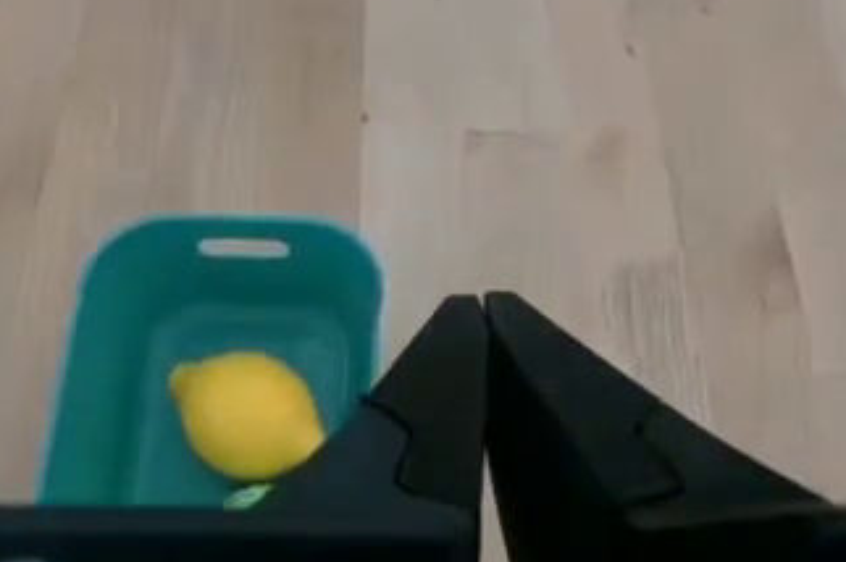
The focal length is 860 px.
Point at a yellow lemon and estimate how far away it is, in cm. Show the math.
Position in the image: (243, 397)
Edge pixels: (187, 436), (308, 391)
Apparent size = √((308 - 187)² + (436 - 391)²) = 129 px
Physical size ≈ 4.5 cm
Depth = focal length × physical size / apparent size = 860 × 4.5 / 129 = 30.0 cm
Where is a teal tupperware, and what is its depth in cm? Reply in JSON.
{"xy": [208, 284], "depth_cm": 33.2}
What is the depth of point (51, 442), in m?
0.27
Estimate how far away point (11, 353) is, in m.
0.34
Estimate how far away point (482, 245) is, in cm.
36.8
